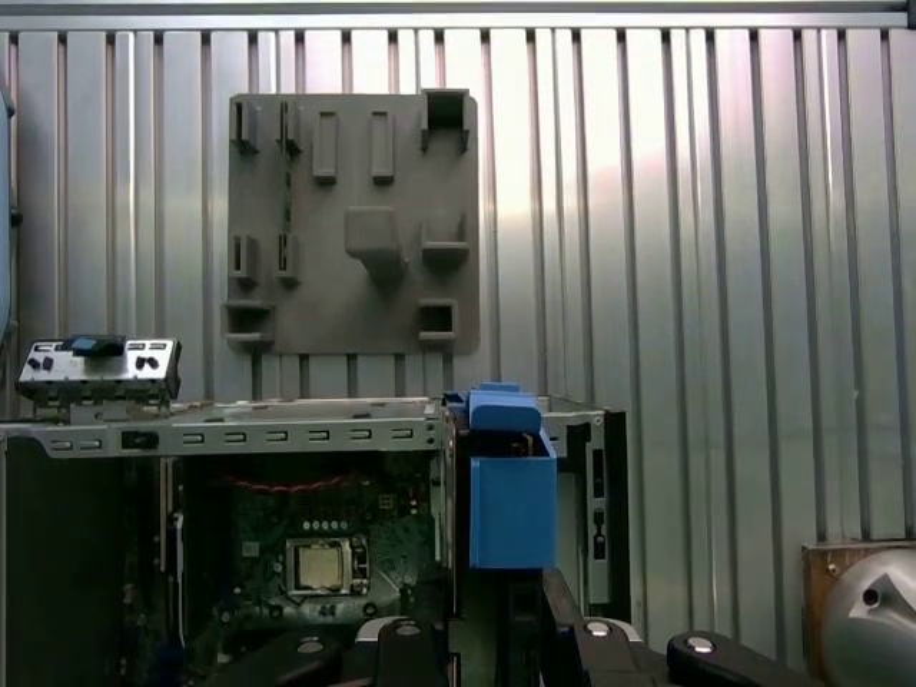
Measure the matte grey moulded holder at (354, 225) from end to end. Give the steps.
Real size ~ 21.4 cm
Edges: (352, 95), (352, 352)
Size in pixels = 352 - 95 = 257 px
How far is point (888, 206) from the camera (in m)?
0.494
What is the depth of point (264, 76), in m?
0.476
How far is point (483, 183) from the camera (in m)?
0.481
